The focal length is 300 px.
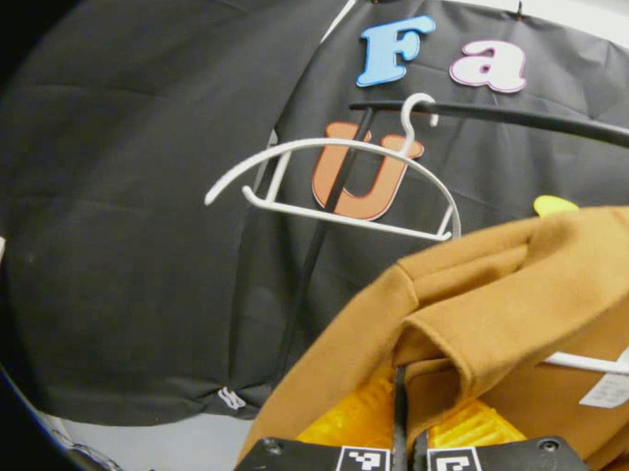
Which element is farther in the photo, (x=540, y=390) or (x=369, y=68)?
(x=369, y=68)

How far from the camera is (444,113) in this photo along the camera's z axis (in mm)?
270

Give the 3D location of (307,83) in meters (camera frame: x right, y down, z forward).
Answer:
(-0.064, -0.575, 0.892)

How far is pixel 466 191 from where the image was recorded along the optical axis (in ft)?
2.14

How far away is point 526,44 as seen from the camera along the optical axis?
1.787 ft

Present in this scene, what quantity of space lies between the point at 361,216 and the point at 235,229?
16.25 inches

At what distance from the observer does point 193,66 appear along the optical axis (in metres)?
0.71

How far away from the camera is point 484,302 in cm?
8.7

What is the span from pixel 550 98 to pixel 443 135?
1.076 feet

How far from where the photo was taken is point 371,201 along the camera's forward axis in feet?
2.56

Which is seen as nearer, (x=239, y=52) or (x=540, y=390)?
(x=540, y=390)

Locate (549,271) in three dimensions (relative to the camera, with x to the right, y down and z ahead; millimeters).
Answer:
(84, 16, 82)

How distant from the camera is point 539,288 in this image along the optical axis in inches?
3.17

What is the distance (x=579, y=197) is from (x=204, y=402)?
1521mm

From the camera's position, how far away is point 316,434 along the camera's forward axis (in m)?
0.08

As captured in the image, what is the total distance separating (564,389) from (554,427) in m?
0.04

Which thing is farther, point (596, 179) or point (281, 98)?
point (281, 98)
